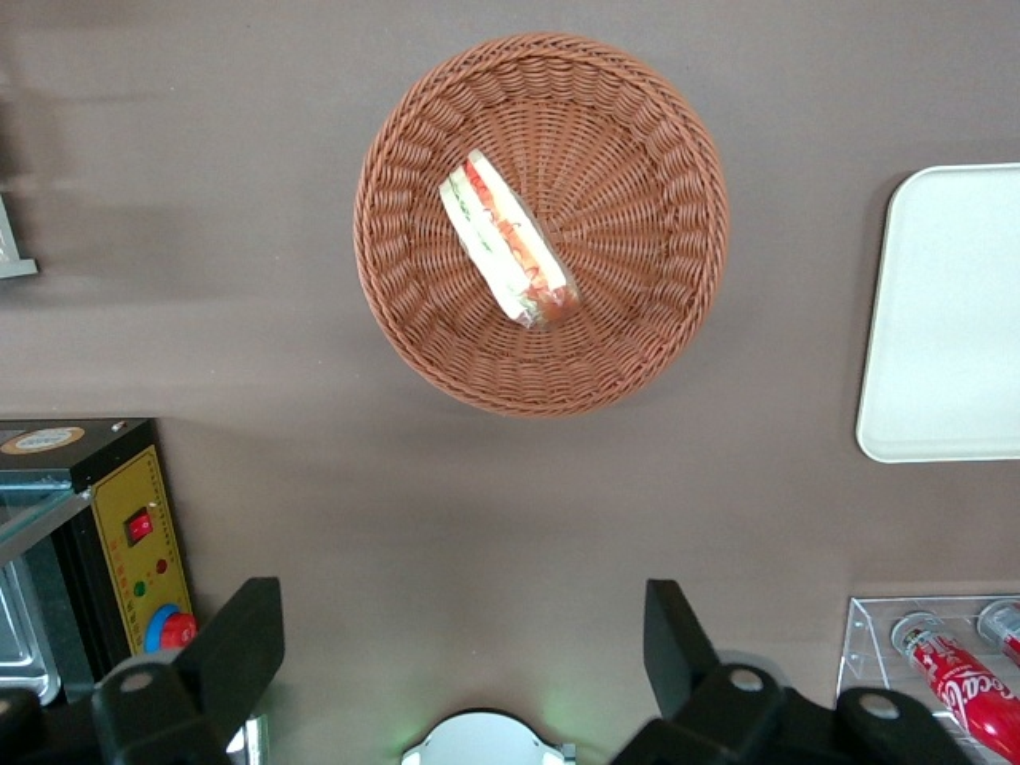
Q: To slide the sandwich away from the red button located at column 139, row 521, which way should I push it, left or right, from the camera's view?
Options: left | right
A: right
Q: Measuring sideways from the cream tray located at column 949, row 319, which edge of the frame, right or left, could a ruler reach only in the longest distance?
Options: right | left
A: left
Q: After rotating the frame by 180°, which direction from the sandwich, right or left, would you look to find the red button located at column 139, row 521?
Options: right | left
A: right
